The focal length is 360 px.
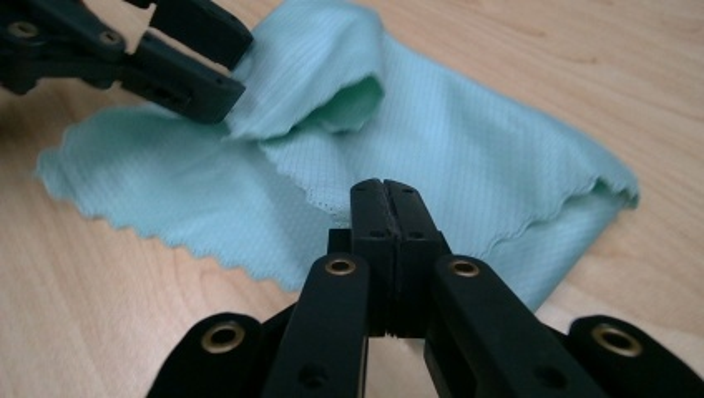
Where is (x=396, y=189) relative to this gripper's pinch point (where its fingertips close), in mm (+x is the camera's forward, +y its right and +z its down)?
(-13, 3, -9)

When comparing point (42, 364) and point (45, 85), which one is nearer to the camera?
point (42, 364)

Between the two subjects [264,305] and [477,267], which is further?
[264,305]

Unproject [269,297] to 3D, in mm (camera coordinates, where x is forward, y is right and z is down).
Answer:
(136, -31, 37)

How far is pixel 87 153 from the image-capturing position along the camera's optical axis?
172 millimetres

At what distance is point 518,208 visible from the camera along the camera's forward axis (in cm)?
14.1

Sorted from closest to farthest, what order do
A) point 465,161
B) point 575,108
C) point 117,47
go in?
1. point 117,47
2. point 465,161
3. point 575,108

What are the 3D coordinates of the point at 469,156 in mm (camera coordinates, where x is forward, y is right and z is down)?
(159, 52, -18)

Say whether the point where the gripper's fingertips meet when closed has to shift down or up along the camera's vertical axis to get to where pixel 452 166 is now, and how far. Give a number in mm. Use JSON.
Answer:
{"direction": "up", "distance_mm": 21}

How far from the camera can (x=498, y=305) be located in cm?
6.0

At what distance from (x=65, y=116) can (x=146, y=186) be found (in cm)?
7.3

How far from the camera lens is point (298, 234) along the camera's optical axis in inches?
5.83

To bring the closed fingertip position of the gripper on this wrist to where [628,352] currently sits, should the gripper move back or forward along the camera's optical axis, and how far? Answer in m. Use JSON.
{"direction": "back", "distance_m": 0.059}

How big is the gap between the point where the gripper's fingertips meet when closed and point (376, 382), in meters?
0.055

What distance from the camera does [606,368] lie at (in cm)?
5.1

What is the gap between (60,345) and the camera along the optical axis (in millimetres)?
130

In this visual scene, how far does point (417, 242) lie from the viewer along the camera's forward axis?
0.245ft

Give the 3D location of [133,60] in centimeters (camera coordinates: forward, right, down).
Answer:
(12.9, -7.9, -5.0)

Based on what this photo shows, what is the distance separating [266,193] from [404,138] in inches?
2.66

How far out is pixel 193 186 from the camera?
164 mm

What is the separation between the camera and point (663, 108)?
7.08 inches

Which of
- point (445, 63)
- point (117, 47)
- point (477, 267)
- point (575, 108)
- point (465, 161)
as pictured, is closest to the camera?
point (477, 267)

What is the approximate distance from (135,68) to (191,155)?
5.0cm

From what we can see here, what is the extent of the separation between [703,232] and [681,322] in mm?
43

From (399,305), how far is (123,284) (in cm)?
11.9

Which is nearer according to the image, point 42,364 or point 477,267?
point 477,267

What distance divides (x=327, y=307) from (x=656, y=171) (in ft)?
0.577
